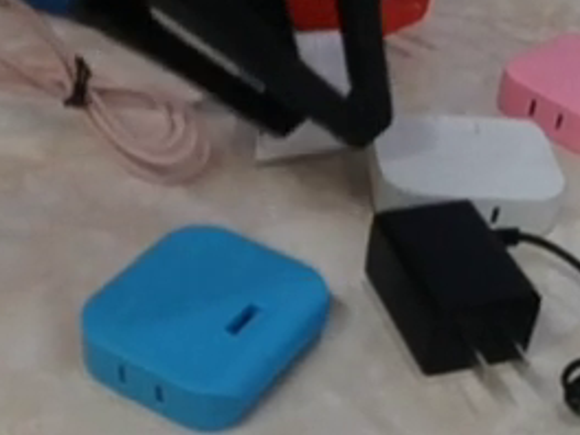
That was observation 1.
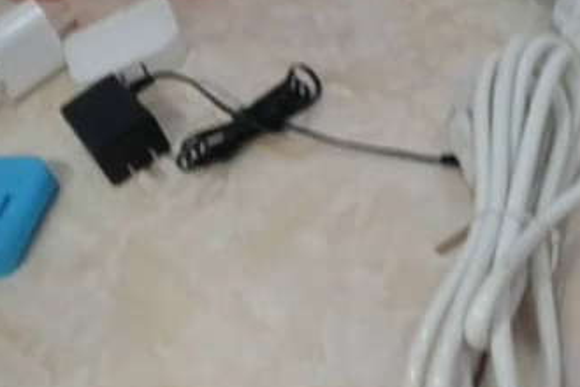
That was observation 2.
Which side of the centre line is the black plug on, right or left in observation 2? left
